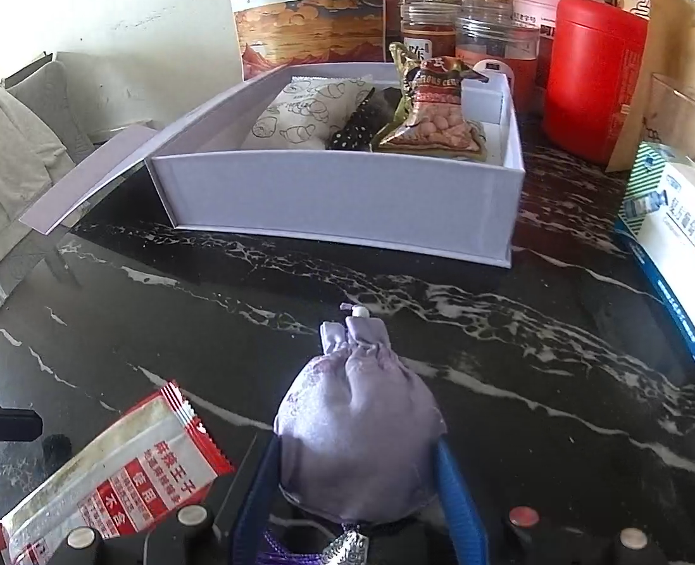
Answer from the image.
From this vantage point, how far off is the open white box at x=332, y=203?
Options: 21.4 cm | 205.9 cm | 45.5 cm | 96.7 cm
21.4 cm

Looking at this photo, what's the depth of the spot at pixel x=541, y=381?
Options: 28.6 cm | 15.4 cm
15.4 cm

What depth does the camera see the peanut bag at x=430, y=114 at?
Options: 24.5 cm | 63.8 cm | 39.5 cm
24.5 cm

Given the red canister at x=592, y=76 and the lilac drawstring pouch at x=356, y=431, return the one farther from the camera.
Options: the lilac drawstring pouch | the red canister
the red canister

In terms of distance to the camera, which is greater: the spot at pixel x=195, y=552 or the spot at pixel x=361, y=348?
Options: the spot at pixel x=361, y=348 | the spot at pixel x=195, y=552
the spot at pixel x=361, y=348

